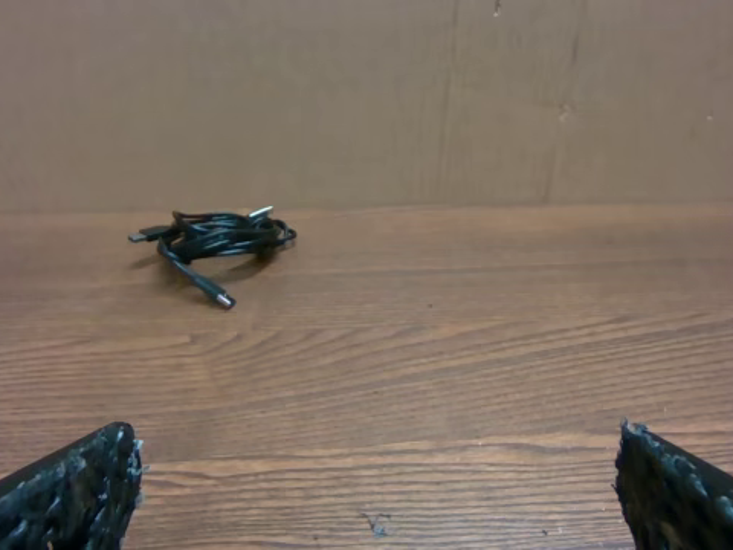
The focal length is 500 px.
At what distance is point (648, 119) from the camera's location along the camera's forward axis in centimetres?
59.5

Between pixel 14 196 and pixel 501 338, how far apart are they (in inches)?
22.11

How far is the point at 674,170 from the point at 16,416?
73.1 centimetres

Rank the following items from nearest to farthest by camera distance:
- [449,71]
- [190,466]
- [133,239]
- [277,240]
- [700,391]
[190,466] < [700,391] < [133,239] < [277,240] < [449,71]

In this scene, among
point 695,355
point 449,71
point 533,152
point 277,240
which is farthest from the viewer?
point 533,152

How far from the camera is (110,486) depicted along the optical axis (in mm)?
87

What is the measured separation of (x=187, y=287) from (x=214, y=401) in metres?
0.153

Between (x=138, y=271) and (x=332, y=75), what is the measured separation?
0.288 meters

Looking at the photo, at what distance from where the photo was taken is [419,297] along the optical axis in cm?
44.4

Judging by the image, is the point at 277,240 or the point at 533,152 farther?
the point at 533,152

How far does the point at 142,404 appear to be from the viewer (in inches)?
12.99

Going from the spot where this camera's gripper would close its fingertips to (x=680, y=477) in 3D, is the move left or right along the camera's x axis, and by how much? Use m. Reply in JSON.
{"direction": "right", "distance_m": 0.046}

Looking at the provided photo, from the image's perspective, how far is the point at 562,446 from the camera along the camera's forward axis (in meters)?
0.301

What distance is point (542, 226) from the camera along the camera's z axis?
57.6 cm

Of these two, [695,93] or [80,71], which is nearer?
[80,71]

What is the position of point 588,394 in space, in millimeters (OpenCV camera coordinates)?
(155, 83, 338)

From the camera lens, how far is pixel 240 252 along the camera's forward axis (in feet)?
1.529

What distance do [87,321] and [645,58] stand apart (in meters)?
0.640

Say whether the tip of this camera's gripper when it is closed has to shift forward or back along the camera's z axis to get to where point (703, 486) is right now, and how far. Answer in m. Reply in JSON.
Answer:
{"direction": "back", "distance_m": 0.026}

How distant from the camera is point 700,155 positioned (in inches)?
24.43

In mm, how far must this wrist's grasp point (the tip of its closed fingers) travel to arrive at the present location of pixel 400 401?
245

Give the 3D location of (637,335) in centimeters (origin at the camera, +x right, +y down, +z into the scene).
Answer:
(22.2, 4.9, 39.7)

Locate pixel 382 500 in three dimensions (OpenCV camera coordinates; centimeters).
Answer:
(0.9, 12.3, 27.0)

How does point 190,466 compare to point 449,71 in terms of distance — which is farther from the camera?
point 449,71

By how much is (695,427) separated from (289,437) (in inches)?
10.34

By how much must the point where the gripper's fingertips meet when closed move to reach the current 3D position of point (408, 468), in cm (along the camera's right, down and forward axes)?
(2.2, 7.8, 19.2)

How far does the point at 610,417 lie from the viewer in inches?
12.61
